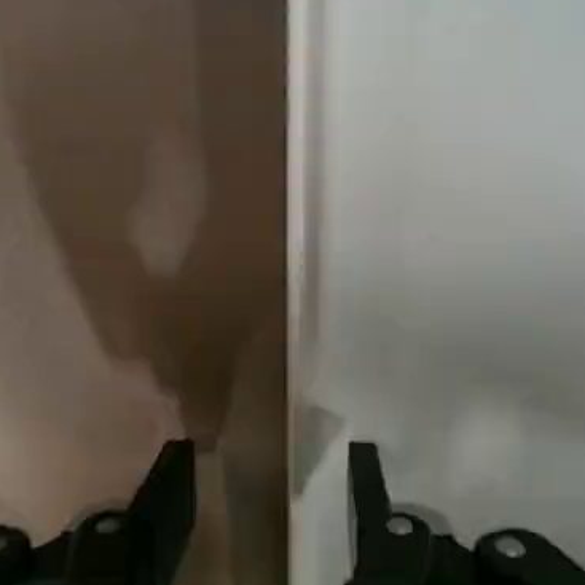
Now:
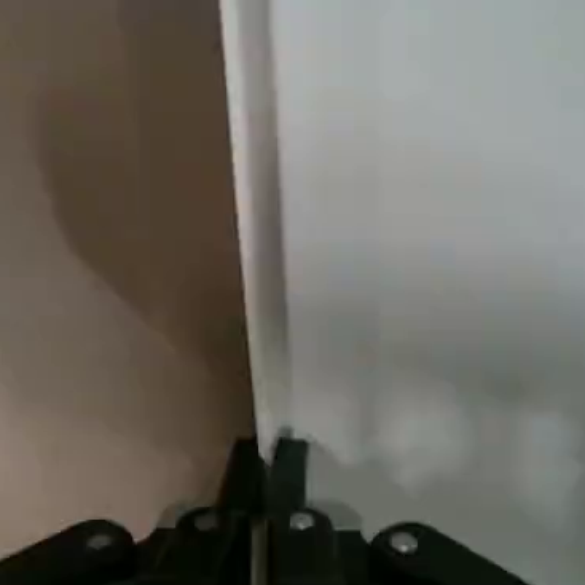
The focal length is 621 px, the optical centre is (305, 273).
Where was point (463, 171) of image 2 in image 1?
out of view
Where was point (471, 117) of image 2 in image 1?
out of view
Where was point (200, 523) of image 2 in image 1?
on the gripper
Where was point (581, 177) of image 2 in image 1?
out of view
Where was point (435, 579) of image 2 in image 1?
on the gripper
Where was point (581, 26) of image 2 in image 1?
out of view
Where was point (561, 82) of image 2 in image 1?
out of view
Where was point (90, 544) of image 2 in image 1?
on the gripper
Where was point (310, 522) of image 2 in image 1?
on the gripper
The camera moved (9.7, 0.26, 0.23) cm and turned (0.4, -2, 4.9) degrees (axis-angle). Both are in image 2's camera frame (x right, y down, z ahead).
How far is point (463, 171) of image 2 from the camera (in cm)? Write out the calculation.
Same point in image 1: out of view, so can't triangulate
Estimated depth ≈ 14.0 cm
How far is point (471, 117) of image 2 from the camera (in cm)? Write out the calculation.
Same point in image 1: out of view, so can't triangulate
Estimated depth ≈ 13.5 cm
